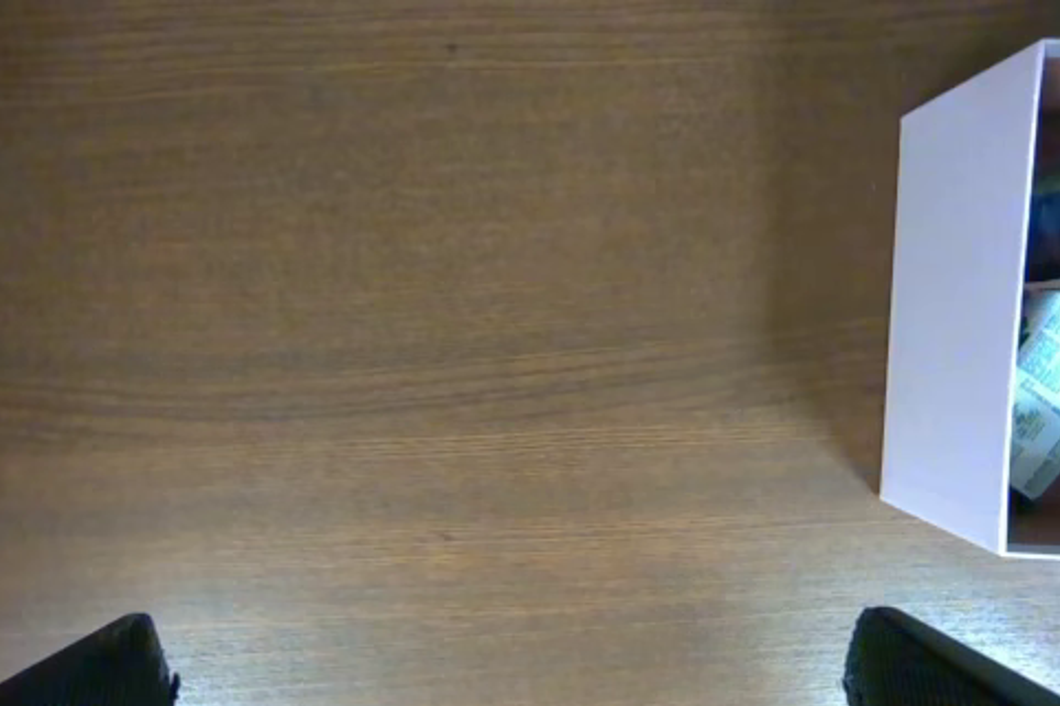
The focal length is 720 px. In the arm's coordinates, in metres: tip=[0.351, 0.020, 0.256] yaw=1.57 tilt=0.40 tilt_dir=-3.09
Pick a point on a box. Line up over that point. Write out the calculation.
Box: at (946, 328)
Going straight down, the gripper lands at: (528, 432)
Error right in the picture ≈ 0.179 m
Error up in the picture ≈ 0.052 m
Picture right, in the arm's axes = (cos(yaw), sin(yaw)) = (cos(1.57), sin(1.57)) = (0.001, 1.000)
Picture up, in the arm's axes = (-sin(yaw), cos(yaw)) = (-1.000, 0.001)
Move = error right · picture right + error up · picture up = 0.179 · (0.001, 1.000) + 0.052 · (-1.000, 0.001) = (-0.052, 0.179) m
New position = tip + move = (0.351, 0.020) + (-0.052, 0.179) = (0.299, 0.199) m
Distance to move = √((-0.052)² + 0.179²) = 0.186 m
Lined up to begin with (within 0.02 m)? 0.186 ≥ 0.02, so no
